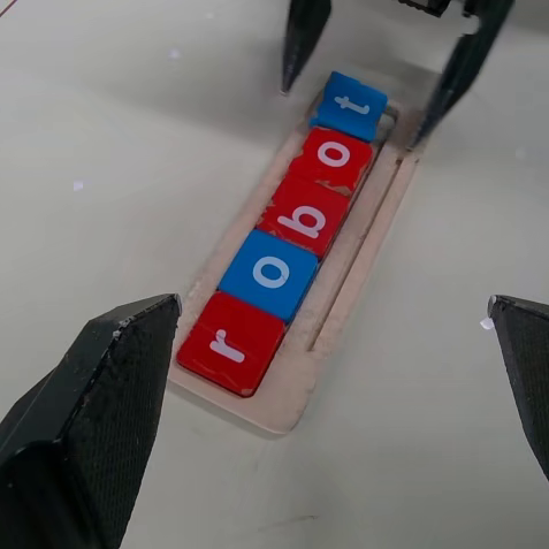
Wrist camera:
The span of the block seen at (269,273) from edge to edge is 31 millimetres.
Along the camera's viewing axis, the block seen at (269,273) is 179 millimetres out.
